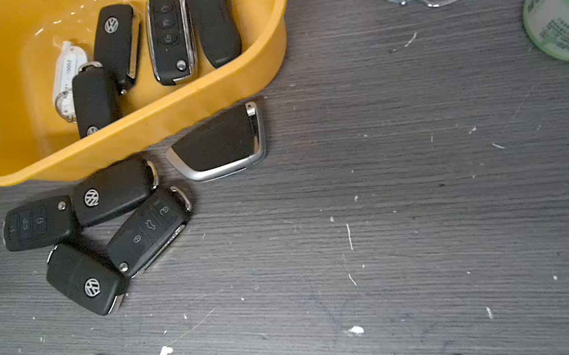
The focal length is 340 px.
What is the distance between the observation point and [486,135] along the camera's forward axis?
0.704 ft

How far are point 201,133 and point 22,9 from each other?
18.8 cm

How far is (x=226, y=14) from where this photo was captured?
9.55 inches

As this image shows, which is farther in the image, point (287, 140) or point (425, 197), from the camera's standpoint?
point (287, 140)

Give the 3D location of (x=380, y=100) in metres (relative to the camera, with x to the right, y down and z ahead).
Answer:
(0.067, -0.050, 0.233)

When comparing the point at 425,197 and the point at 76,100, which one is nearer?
the point at 425,197

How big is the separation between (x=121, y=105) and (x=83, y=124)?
0.107ft

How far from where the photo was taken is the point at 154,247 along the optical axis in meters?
0.240

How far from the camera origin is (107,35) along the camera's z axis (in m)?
0.269

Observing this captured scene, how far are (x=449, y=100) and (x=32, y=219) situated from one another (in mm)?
326

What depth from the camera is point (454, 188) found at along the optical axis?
21.5 centimetres

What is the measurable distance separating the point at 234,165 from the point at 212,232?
0.166ft

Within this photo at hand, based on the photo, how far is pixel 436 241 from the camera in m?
0.214

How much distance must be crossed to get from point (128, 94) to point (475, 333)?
0.977 ft

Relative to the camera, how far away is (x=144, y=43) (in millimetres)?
279

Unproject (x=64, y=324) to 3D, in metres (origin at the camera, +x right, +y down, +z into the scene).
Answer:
(-0.176, 0.110, 0.270)

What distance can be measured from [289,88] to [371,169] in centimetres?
8.3

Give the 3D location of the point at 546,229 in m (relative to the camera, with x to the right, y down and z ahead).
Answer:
(0.159, 0.030, 0.200)

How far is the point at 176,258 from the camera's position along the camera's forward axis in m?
0.254

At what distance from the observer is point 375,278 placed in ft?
0.719

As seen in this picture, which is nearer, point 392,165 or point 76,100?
point 392,165
